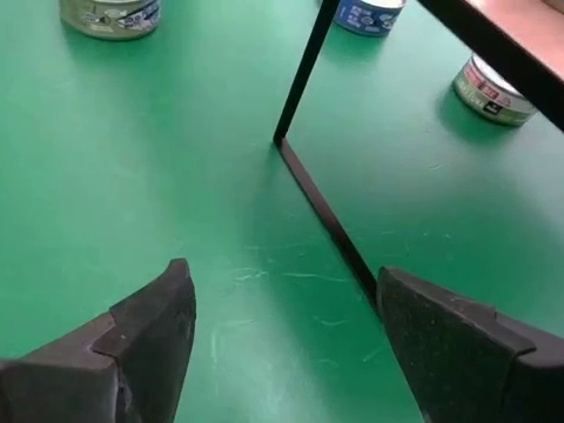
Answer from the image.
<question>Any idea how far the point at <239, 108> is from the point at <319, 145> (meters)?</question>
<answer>around 0.068 meters</answer>
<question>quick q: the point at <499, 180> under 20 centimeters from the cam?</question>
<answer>no</answer>
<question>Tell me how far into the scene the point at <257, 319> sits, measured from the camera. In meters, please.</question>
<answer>around 0.201 meters</answer>
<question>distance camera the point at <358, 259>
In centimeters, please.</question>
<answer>around 24.2 centimeters</answer>
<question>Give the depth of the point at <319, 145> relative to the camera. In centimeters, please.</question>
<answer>around 29.6 centimeters</answer>
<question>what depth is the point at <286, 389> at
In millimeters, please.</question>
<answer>around 184 millimeters</answer>
